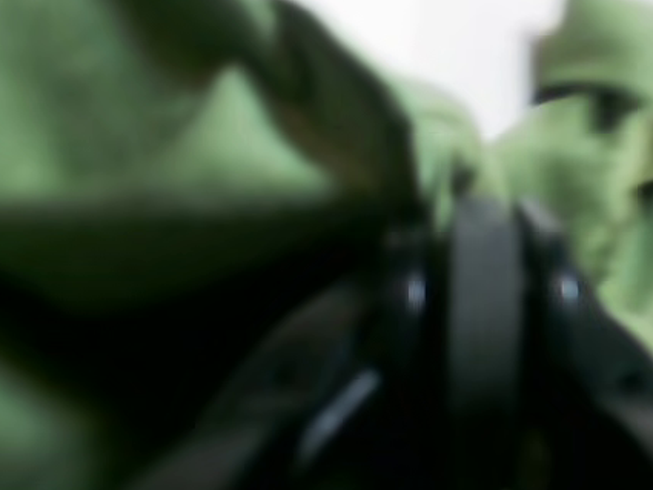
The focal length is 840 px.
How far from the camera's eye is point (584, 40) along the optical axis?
0.873 feet

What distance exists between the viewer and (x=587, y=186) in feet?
0.793

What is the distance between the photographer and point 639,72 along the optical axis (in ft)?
0.816

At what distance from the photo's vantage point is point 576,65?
0.268 meters

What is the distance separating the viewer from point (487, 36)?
28.4 cm

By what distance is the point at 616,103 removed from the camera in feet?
0.838
